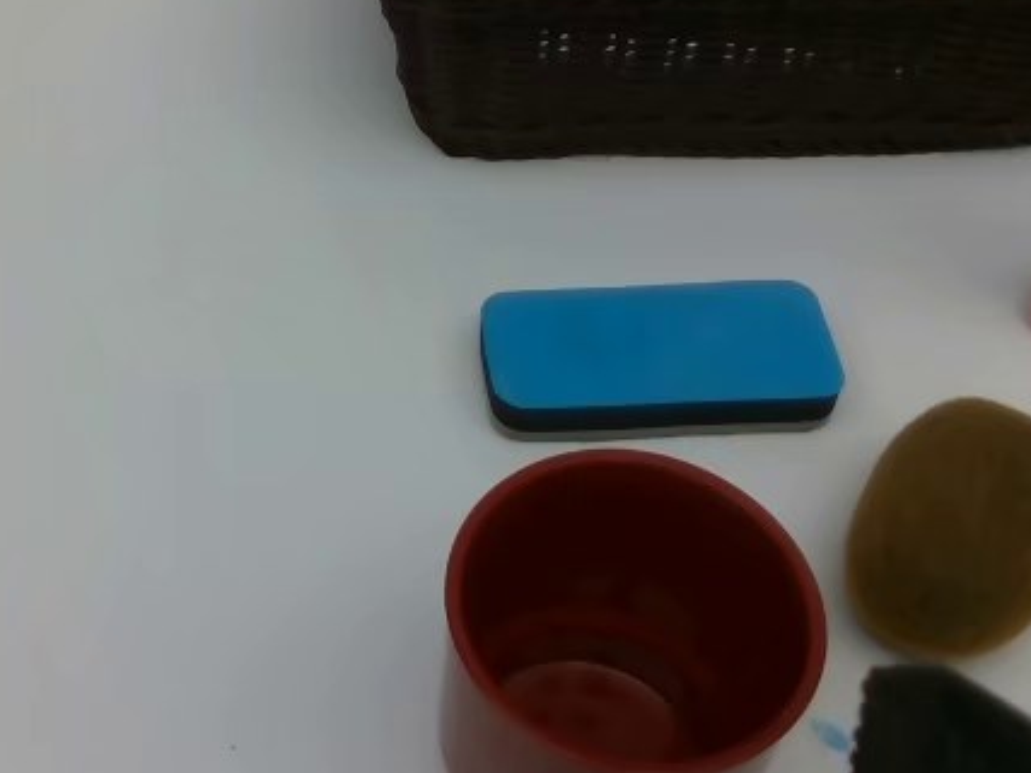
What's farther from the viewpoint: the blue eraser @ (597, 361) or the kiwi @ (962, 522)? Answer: blue eraser
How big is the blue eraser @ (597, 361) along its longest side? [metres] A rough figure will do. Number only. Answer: 0.11
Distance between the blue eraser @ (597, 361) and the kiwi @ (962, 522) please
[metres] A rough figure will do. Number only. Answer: 0.12
